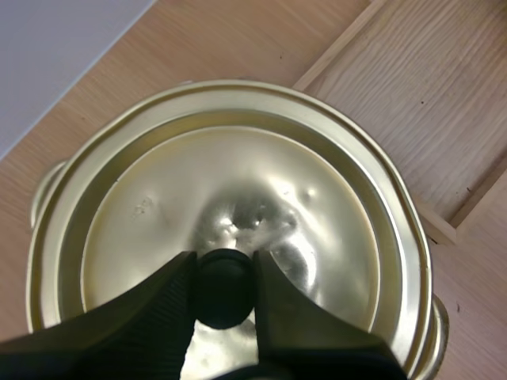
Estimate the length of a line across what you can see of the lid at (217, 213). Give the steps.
True size ≈ 16.7 cm
Opposite edges: (49, 193), (424, 239)
Size in pixels = √((424 - 49)² + (239 - 193)²) = 378 px
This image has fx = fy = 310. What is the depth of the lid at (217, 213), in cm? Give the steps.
Distance from the camera = focal length · true size / size in pixels = 310 · 16.7 / 378 = 13.7 cm
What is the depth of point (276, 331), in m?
0.064
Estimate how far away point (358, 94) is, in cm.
24.1
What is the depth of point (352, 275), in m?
0.143
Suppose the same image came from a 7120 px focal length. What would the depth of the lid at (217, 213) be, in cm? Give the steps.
Distance from the camera = focal length · true size / size in pixels = 7120 · 16.7 / 378 = 314.6 cm
